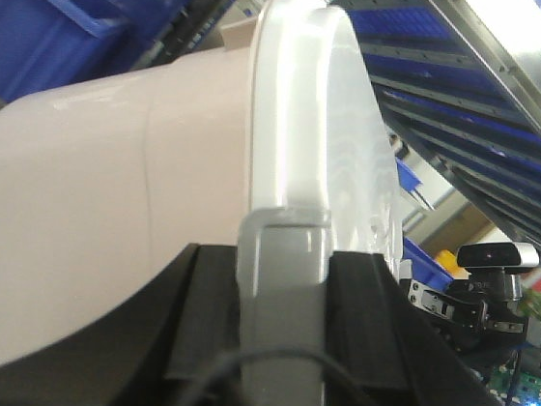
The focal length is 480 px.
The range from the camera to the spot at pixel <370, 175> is 0.201 m.
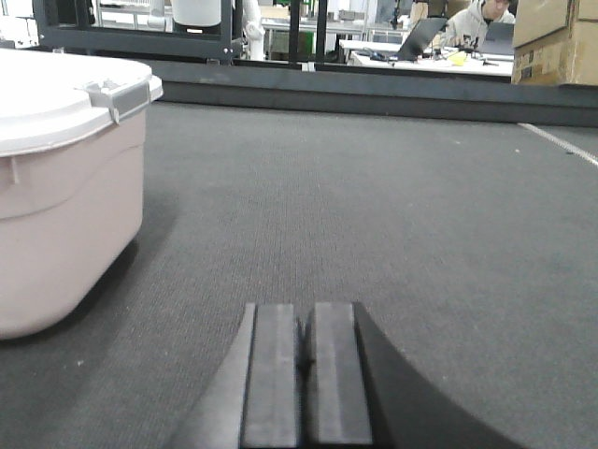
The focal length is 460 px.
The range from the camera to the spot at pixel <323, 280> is 0.394 m.
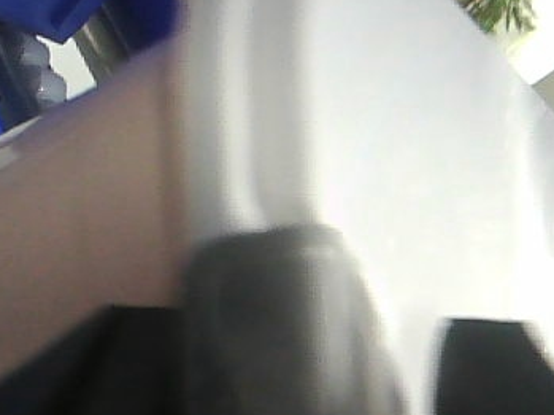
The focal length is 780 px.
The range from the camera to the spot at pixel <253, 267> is 0.108 m.
